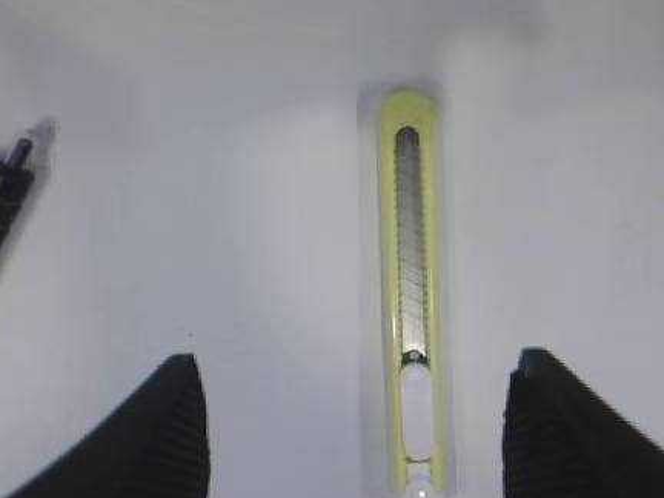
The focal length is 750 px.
(1) gripper pushed 0.1 m where it points... still short of the yellow knife near x=411, y=309? (Y/N)
Solution: N
(2) Give the lateral move that would center the gripper on the yellow knife near x=411, y=309. In m, please.
Solution: 0.018 m to the right
